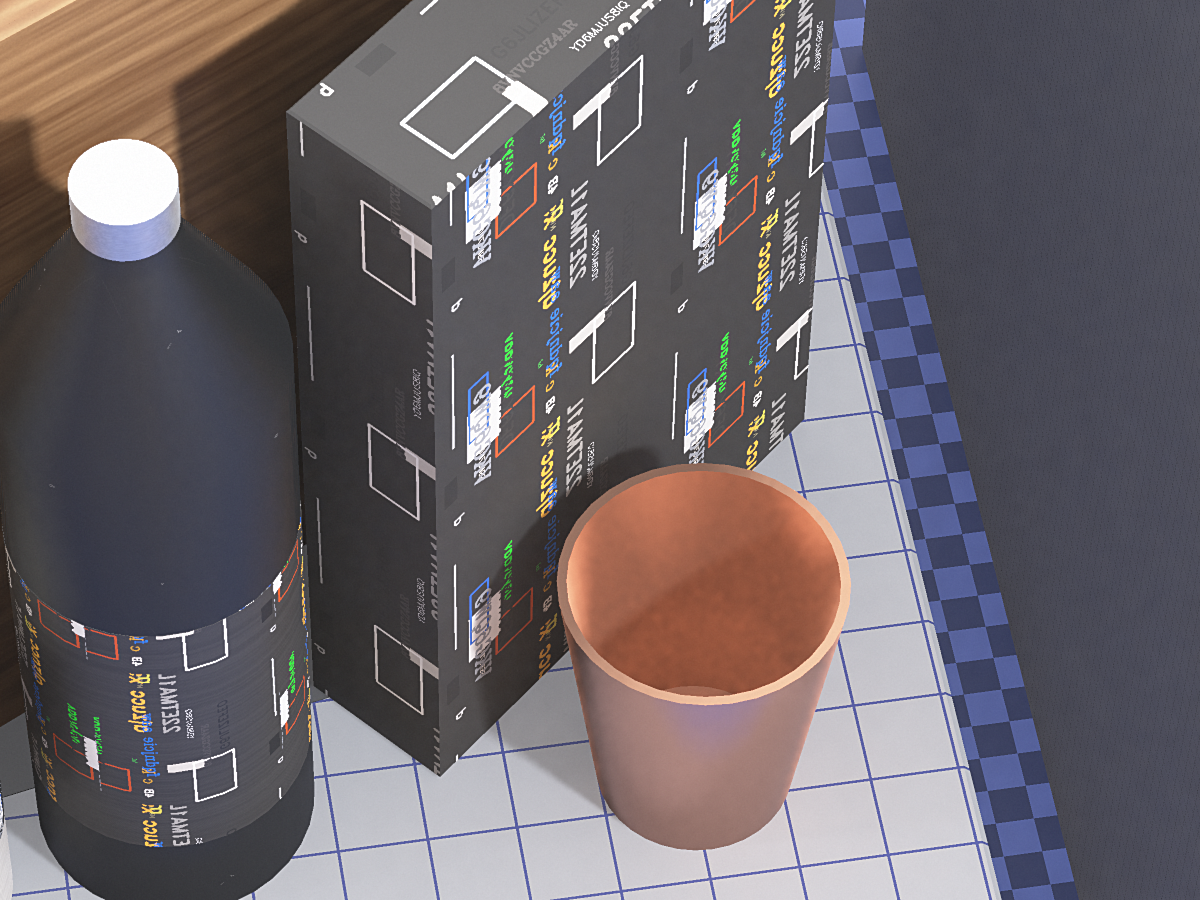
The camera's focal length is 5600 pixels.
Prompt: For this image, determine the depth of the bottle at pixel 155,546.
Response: 1.59 metres

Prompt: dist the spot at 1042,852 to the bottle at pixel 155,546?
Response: 1.13 metres

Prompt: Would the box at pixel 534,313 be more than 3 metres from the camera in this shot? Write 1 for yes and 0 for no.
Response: 0

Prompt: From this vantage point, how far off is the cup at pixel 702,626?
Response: 1.78 metres

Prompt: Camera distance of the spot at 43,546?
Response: 1.61 metres

